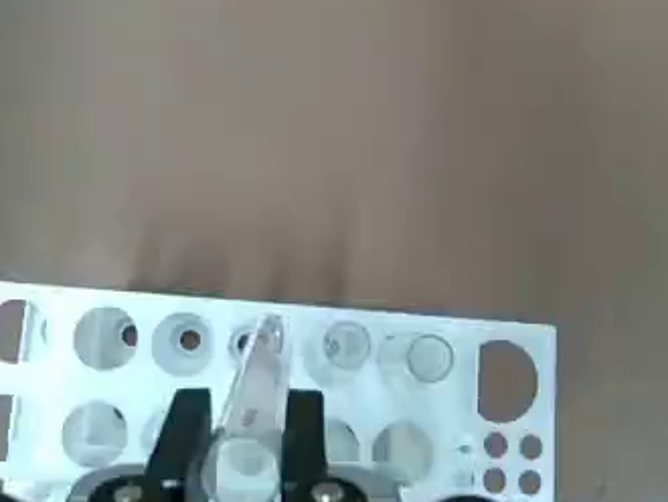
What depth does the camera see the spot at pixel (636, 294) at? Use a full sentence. The camera is separated from the spot at pixel (636, 294) by 16.4 in.
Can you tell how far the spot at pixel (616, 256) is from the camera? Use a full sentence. The estimated depth of the spot at pixel (616, 256) from the camera is 16.4 in.
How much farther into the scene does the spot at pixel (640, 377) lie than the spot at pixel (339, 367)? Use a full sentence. Taking the spot at pixel (339, 367) as the reference, the spot at pixel (640, 377) is farther away by 4.4 in.
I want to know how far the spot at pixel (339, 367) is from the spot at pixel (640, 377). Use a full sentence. The actual distance between the spot at pixel (339, 367) and the spot at pixel (640, 377) is close to 7.5 in.
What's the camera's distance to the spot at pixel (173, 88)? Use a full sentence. The range from the camera to the spot at pixel (173, 88) is 15.4 in.
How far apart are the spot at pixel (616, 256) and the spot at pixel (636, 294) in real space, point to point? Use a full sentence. The direct distance between the spot at pixel (616, 256) and the spot at pixel (636, 294) works out to 0.9 in.
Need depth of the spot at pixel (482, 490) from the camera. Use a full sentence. From the viewpoint of this photo, the spot at pixel (482, 490) is 12.0 in away.
